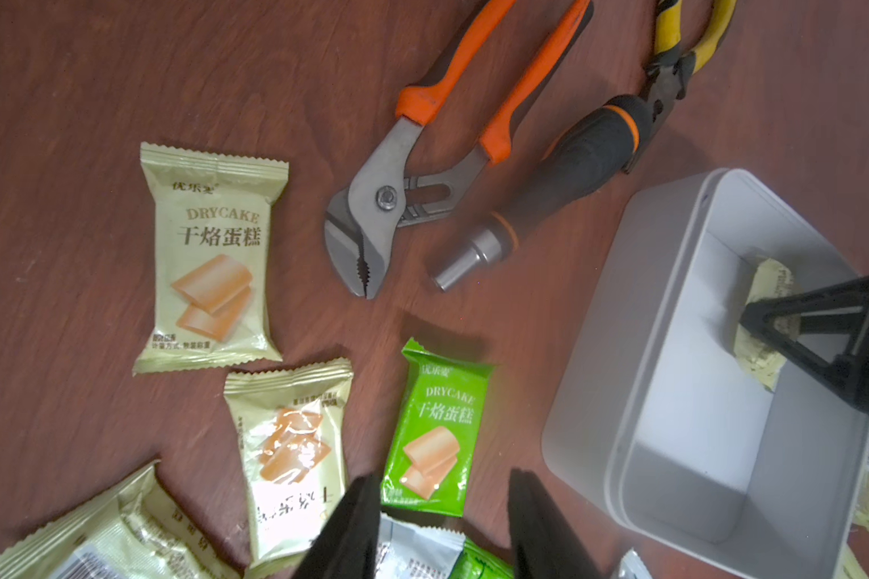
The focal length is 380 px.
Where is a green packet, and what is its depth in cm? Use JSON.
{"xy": [427, 471], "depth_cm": 18.5}
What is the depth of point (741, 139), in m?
0.293
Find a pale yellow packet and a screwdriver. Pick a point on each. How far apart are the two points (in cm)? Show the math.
Pale yellow packet: pixel (215, 193), depth ≈ 15.7 cm
Screwdriver: pixel (597, 145), depth ≈ 20.2 cm
Gap in the image plane ≈ 17.8 cm
Depth gap = 20.2 - 15.7 = 4.5 cm
Distance = sqrt(gap in the image plane^2 + depth gap^2) = sqrt(17.8^2 + 4.5^2) = 18.4 cm
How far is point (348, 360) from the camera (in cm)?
18.2
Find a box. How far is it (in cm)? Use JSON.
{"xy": [718, 465], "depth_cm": 26.7}
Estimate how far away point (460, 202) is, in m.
0.209
